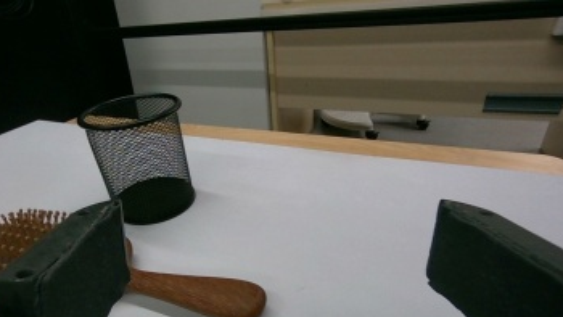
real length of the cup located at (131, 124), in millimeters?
around 126 mm
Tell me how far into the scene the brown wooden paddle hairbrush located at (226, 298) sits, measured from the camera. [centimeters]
around 21.5 cm
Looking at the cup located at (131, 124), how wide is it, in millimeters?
around 75 mm
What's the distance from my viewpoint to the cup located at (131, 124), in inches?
around 10.7 in
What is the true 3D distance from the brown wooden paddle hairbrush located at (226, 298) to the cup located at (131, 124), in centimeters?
around 15.3 cm
